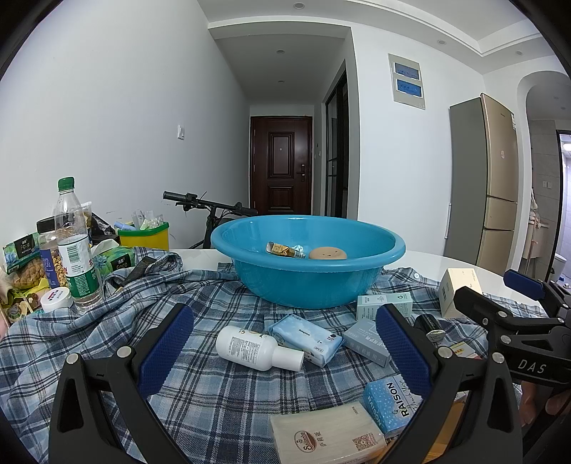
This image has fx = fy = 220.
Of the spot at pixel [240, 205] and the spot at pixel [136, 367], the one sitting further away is the spot at pixel [240, 205].
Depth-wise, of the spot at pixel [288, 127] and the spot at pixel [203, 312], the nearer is the spot at pixel [203, 312].
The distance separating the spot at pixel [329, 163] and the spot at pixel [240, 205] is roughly 228.3 cm.
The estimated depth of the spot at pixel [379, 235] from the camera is 42.4 cm.
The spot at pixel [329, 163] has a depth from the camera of 295.7 cm.
